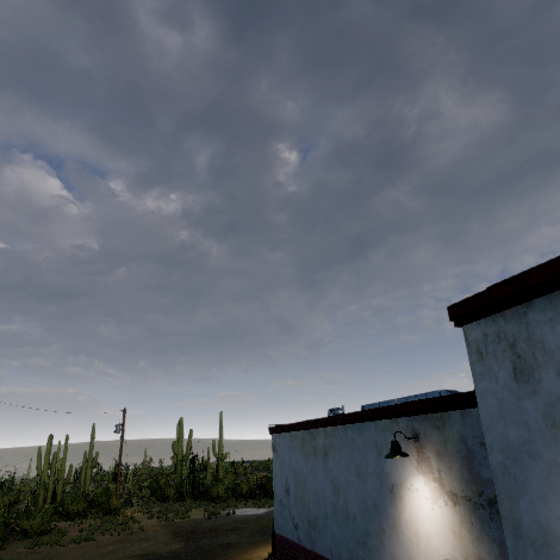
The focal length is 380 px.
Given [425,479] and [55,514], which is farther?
[55,514]

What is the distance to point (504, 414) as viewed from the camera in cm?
351

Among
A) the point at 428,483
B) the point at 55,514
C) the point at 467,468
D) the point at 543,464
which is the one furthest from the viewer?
the point at 55,514

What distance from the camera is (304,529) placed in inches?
413

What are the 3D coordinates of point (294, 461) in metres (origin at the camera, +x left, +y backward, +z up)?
(-0.51, -11.61, -5.77)

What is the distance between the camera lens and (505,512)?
11.0 feet

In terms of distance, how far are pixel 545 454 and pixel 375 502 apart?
18.2 feet

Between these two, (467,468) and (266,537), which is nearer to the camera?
(467,468)

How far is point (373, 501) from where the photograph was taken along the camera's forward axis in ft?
25.3

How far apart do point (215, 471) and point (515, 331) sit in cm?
7325

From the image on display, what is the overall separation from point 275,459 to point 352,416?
18.6 feet

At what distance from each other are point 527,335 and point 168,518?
27.8 m

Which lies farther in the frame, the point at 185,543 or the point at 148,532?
the point at 148,532

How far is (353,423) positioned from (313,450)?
8.04ft

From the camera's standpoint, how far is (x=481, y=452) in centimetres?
542

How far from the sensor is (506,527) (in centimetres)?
332

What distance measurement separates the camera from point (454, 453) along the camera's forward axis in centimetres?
590

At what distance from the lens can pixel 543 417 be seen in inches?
124

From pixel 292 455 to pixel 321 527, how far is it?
2488 millimetres

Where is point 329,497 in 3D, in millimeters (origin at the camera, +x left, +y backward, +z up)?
(-1306, -9412, -5673)

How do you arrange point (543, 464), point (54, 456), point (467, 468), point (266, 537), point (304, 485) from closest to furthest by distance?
point (543, 464)
point (467, 468)
point (304, 485)
point (266, 537)
point (54, 456)

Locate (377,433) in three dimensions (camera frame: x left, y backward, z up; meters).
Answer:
(-2.13, -7.89, -3.35)

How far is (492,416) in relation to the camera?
363cm
